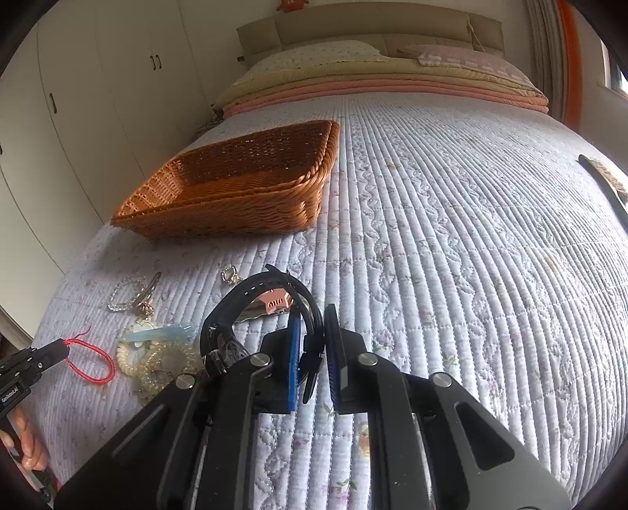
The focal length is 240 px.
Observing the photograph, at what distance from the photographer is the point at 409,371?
12.1 cm

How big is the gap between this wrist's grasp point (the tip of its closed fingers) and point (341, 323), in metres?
0.031

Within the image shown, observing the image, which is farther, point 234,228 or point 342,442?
point 234,228

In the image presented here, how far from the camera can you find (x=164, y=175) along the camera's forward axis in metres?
0.320

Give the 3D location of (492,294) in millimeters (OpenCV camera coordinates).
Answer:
(131, 28, 140)

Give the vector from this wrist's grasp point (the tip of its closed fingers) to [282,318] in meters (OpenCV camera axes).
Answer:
(-0.023, 0.008, 0.035)

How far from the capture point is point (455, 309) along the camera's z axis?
0.462 ft

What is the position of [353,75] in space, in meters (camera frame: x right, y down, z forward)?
(0.174, -0.779, 0.827)

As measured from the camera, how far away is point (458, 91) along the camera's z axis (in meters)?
0.749

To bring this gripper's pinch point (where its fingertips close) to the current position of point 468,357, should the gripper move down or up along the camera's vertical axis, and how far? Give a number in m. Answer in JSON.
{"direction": "down", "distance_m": 0.026}

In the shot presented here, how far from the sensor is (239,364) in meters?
0.074

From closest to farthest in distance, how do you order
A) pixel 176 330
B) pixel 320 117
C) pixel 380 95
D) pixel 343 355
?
pixel 343 355 → pixel 176 330 → pixel 320 117 → pixel 380 95

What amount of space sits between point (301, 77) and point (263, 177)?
87.3 cm

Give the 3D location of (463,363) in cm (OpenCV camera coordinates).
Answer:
(9.0, 6.5, 11.5)

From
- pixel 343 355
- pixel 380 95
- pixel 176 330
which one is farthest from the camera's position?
pixel 380 95

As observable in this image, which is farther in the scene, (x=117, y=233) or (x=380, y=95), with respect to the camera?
(x=380, y=95)

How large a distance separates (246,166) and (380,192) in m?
0.197

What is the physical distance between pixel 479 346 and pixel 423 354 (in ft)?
0.129

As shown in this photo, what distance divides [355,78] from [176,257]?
3.366 ft

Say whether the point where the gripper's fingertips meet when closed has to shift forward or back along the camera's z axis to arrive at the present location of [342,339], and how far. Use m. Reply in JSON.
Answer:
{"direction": "back", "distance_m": 0.038}

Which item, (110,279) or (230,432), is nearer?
(230,432)

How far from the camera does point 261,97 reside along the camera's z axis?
926mm

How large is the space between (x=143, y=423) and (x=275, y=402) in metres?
0.041

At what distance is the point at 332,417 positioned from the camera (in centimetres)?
11.1

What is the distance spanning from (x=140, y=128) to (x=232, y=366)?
1.619 metres

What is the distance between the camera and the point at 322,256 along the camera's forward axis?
20.1cm

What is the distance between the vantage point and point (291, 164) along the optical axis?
315mm
